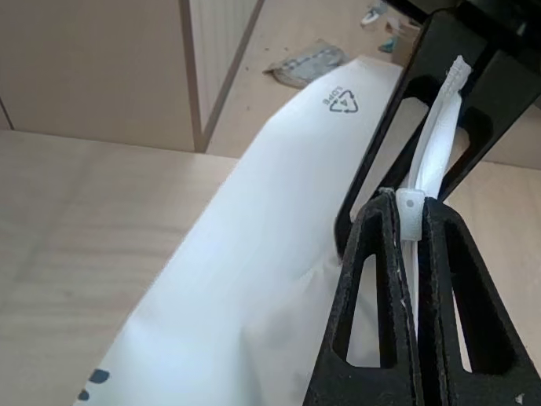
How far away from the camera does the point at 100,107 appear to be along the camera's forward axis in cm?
35.9

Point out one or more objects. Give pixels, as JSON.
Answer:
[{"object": "white zip strip", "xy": [436, 137]}]

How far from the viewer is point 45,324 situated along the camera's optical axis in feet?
0.93

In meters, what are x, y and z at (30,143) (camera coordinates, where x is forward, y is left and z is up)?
(0.374, 0.156, 0.039)

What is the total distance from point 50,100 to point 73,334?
162 mm

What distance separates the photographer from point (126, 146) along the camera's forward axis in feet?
1.23

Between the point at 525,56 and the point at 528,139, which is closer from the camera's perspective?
the point at 525,56

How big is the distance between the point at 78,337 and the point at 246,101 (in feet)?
4.87

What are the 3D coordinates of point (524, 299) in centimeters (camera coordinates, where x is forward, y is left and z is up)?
(119.8, -64.7, -24.5)

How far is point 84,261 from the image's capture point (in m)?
0.31

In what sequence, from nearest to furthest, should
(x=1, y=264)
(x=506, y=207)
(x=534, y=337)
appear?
(x=1, y=264)
(x=534, y=337)
(x=506, y=207)

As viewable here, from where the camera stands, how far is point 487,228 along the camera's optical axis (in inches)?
53.67

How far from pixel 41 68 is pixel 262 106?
1.37m

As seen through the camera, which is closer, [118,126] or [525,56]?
[525,56]

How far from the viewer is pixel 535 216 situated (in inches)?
55.13

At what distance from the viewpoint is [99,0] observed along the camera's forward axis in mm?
307

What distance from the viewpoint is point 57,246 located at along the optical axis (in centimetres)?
31.6

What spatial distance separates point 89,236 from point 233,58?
1.56 meters
